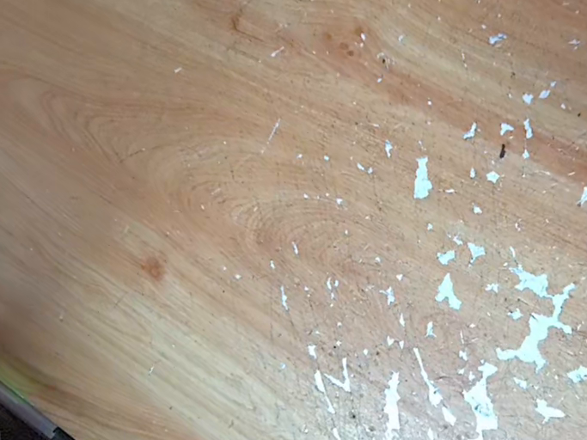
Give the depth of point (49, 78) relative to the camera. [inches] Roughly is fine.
18 inches
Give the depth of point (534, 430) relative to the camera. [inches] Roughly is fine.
10 inches
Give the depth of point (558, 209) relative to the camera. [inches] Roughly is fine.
10 inches
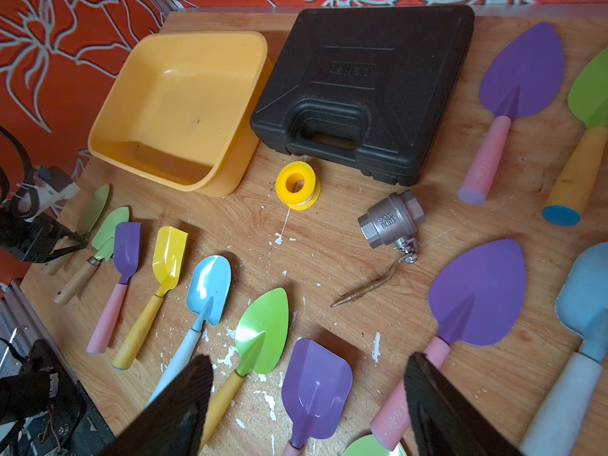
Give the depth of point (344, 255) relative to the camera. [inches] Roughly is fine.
13 inches
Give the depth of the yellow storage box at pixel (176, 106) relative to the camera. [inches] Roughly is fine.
21 inches
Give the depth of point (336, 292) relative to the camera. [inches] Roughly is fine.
12 inches
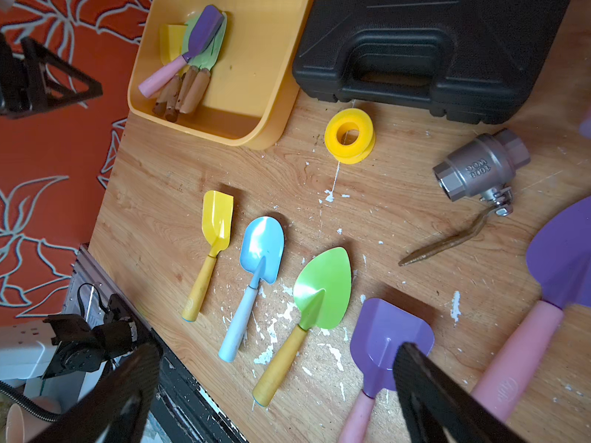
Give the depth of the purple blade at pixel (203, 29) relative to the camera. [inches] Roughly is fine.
17 inches
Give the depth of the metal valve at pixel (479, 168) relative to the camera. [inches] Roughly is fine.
9 inches
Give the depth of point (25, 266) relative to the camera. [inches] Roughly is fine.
22 inches
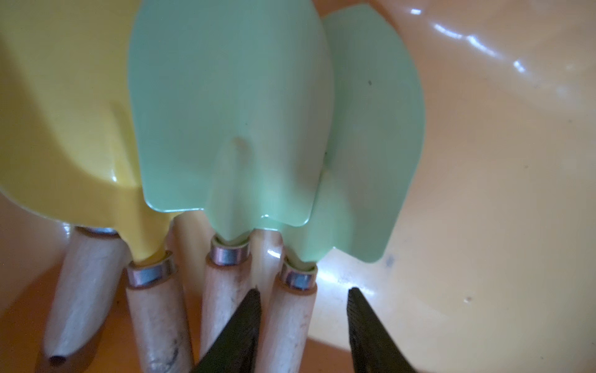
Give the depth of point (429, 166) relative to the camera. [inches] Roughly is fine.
4 inches
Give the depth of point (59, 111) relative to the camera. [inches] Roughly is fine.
3 inches
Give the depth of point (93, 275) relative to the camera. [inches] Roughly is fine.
4 inches
